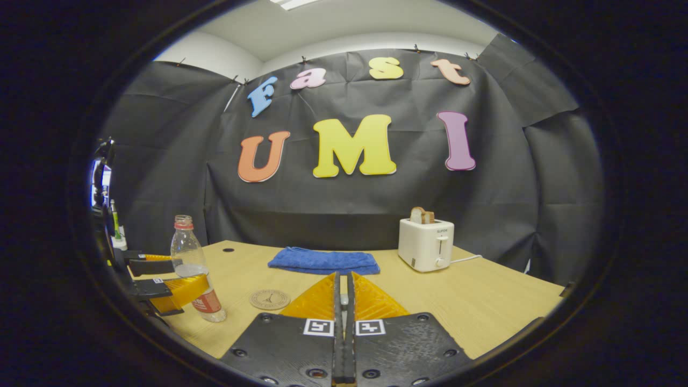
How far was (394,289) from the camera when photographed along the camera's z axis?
0.356 m

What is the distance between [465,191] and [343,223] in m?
0.538

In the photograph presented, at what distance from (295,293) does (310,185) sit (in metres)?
0.509

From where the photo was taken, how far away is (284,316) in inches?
2.53

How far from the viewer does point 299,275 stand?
17.98 inches

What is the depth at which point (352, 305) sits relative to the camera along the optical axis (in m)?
0.087

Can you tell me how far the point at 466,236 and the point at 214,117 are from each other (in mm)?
1749

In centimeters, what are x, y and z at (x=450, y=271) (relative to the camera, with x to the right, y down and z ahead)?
(30.9, 25.3, 40.3)

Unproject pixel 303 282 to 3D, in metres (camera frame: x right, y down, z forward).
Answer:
(-0.123, 0.268, 0.410)

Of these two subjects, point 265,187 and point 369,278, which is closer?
point 369,278

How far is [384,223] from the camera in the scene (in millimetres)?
676

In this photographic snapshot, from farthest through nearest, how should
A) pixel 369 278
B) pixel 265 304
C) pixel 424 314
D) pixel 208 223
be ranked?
pixel 208 223 > pixel 369 278 > pixel 265 304 > pixel 424 314

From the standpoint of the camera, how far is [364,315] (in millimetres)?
75

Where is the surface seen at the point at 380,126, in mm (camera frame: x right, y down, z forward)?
(147, -362, 698)

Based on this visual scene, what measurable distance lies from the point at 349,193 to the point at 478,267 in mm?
583

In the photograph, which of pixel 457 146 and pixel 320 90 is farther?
pixel 320 90

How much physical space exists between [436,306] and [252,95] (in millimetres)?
1565

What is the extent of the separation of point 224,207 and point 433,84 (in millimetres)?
1384

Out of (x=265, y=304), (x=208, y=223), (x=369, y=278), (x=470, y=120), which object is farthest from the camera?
(x=208, y=223)

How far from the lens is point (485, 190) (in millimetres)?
546

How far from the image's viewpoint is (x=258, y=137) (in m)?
0.819

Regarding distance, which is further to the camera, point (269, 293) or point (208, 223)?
point (208, 223)

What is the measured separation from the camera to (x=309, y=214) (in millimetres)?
713
